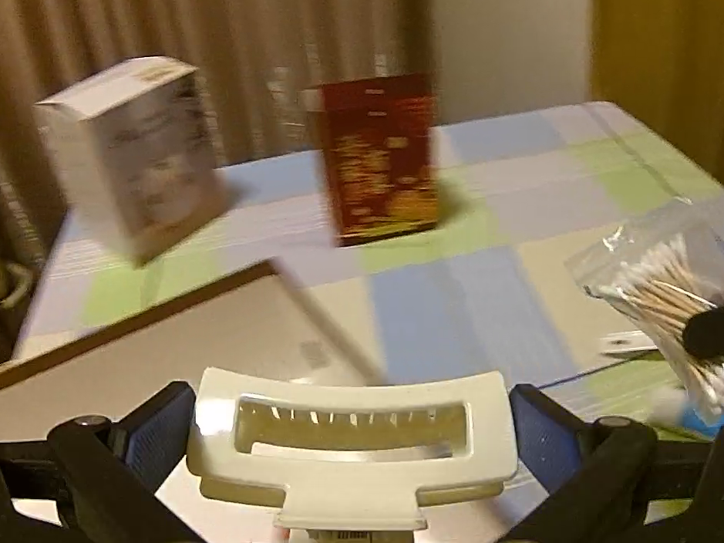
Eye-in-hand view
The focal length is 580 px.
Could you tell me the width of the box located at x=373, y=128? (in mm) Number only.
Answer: 102
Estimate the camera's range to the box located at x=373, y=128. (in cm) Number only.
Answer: 51.3
